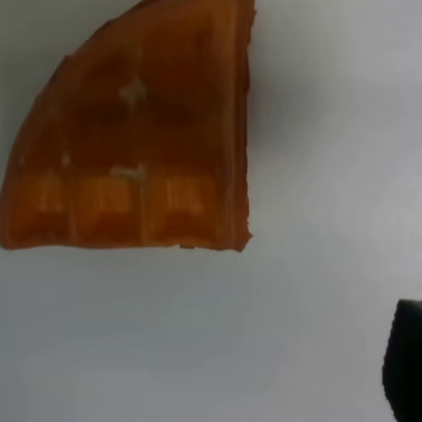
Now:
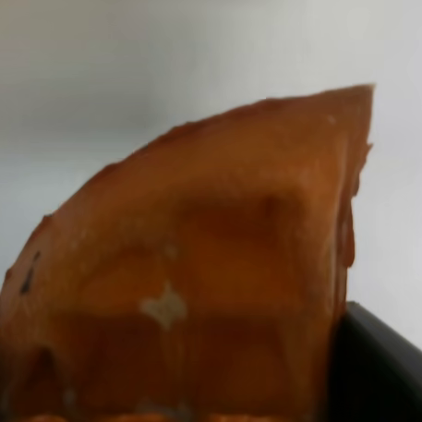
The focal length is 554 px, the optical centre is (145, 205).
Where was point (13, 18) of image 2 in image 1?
out of view
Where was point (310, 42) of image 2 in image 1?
out of view
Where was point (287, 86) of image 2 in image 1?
out of view
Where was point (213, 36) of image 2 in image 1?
out of view
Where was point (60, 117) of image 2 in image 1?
out of view
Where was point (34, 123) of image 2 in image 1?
out of view
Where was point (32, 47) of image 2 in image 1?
out of view
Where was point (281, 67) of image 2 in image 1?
out of view
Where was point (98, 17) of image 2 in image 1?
out of view
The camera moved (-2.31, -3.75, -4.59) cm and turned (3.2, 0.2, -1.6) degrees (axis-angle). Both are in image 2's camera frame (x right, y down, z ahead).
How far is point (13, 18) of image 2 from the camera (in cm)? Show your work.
Match in image 1: out of view, so can't triangulate
Depth: about 23.3 cm
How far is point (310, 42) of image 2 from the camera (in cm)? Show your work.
Match in image 1: out of view, so can't triangulate
Depth: about 21.6 cm
